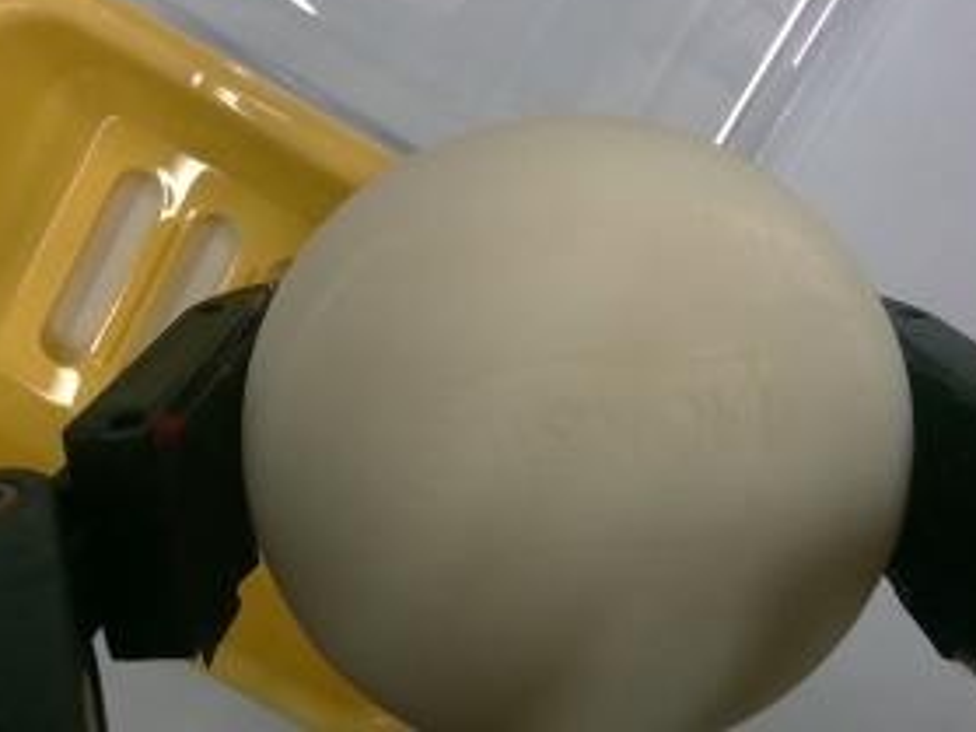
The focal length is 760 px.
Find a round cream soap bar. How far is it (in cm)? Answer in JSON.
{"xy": [578, 411], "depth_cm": 6.7}
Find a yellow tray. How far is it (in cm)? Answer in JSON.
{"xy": [106, 180], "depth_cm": 14.6}
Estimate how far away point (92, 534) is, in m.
0.068
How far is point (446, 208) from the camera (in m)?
0.071
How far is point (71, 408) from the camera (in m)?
0.152
